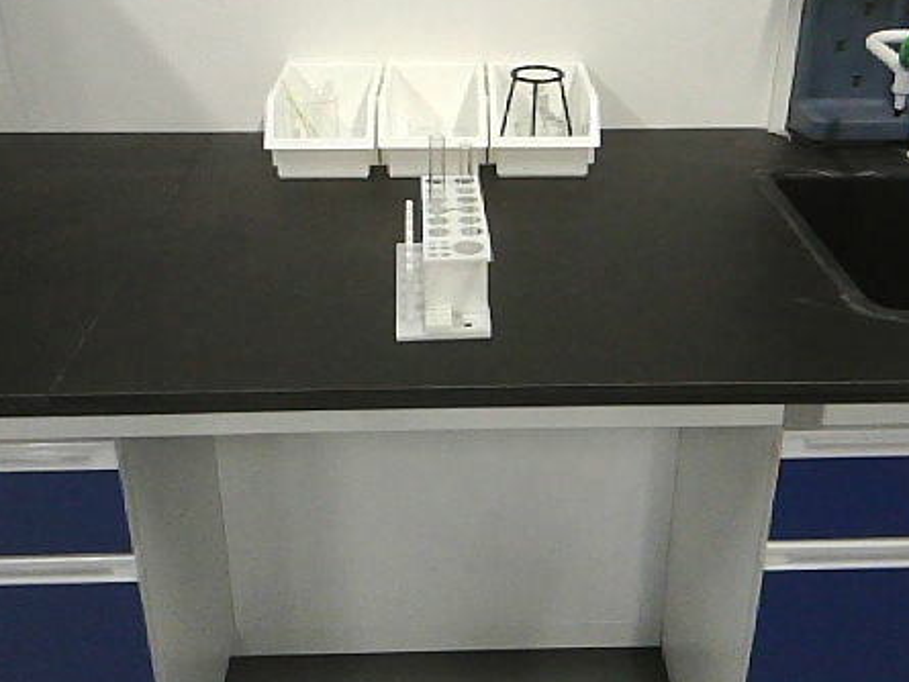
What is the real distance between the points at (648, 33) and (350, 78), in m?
0.47
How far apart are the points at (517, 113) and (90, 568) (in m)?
0.89
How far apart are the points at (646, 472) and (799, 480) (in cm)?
43.4
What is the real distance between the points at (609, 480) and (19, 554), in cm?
79.4
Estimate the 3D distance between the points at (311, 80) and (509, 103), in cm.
31.2
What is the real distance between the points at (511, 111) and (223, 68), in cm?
45.6
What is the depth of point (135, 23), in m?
1.56
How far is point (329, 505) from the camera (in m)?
1.47
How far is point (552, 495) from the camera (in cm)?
147.5
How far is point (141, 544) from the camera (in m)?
1.07
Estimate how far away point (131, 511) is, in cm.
105.3
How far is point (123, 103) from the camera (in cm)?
160.7
